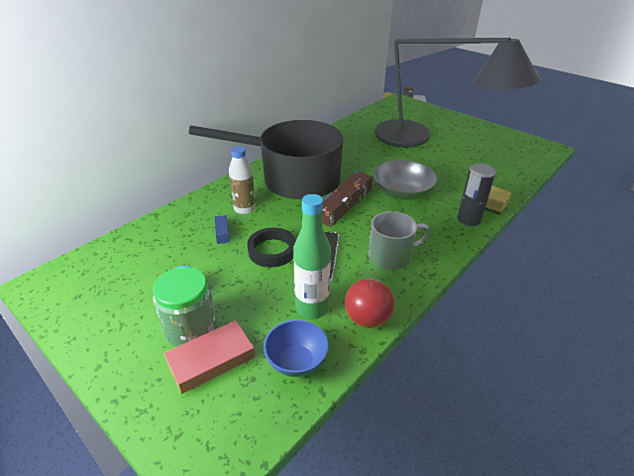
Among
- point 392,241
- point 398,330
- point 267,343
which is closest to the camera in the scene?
point 267,343

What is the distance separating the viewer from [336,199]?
3.299 feet

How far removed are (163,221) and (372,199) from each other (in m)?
0.49

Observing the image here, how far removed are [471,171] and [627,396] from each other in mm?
1348

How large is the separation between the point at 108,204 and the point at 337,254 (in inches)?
20.83

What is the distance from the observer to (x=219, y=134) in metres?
1.06

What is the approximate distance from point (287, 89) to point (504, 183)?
2.116 feet

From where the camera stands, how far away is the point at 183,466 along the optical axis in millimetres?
588

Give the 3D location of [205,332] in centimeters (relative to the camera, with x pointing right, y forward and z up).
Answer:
(-18.1, 72.8, -15.4)

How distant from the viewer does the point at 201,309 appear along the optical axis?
2.283 ft

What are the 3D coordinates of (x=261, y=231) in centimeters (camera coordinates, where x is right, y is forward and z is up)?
(-11.7, 93.9, 1.3)

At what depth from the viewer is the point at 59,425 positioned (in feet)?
5.16

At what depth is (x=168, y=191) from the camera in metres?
1.12

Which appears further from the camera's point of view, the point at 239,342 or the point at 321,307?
the point at 321,307

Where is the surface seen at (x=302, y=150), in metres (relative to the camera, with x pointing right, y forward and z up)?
(-0.039, 1.206, 0.236)

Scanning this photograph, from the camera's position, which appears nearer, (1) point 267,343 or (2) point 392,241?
(1) point 267,343

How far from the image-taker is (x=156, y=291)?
68.7cm

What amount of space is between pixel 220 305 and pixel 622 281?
2138 mm

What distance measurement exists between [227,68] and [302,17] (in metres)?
0.28

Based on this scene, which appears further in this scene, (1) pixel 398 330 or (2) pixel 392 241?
(2) pixel 392 241

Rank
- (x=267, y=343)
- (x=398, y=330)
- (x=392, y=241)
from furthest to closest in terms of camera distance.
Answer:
(x=392, y=241) → (x=398, y=330) → (x=267, y=343)

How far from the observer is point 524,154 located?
1.26 metres

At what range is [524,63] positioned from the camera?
0.99 m
